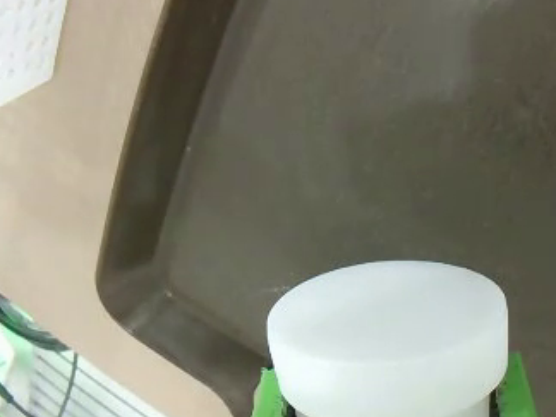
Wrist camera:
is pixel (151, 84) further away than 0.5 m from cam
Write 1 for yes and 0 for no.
0

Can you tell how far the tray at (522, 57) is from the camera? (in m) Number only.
0.210

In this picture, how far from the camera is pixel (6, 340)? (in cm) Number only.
65.0

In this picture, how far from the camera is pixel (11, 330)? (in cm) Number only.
63.2

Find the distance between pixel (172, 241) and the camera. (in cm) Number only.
31.4

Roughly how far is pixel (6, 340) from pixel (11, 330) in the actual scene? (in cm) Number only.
2.9

